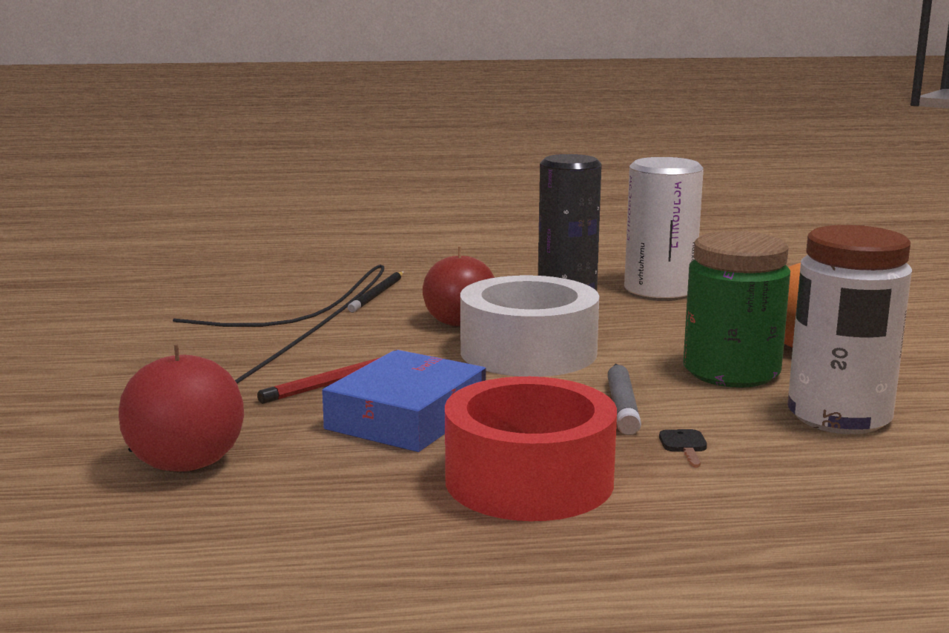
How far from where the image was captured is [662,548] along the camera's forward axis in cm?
61.0

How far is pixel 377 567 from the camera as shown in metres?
0.591

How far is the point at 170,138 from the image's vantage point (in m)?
1.894

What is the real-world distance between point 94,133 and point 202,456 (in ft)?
4.682

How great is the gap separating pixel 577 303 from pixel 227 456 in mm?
296

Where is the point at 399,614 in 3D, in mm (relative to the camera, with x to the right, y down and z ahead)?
(-36, 145, 550)

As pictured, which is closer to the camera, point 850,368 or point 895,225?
point 850,368

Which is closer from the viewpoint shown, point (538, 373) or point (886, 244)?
point (886, 244)

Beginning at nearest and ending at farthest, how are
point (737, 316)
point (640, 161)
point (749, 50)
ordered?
point (737, 316) < point (640, 161) < point (749, 50)

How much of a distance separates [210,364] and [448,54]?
260.4cm

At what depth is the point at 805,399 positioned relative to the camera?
75.6cm

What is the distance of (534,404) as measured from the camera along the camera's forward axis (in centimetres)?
71.1

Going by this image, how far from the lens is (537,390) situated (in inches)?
27.89

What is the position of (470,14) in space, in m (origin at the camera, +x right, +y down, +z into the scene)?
(-0.011, -0.842, 3.152)

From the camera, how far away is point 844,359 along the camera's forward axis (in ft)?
2.399

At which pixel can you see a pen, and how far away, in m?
(374, 292), 1.035 m

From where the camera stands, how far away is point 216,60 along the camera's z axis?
3.120 meters

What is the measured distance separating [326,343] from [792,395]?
0.371 m
